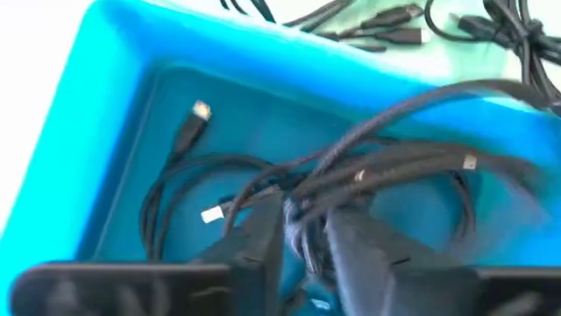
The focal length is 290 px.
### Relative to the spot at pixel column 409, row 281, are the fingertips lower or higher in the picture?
Higher

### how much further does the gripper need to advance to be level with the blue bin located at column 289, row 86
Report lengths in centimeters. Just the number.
8.3

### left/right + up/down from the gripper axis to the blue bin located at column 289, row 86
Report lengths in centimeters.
left 0.6, up 3.9

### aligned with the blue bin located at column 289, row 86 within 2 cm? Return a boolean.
False

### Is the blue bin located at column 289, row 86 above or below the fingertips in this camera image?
Above

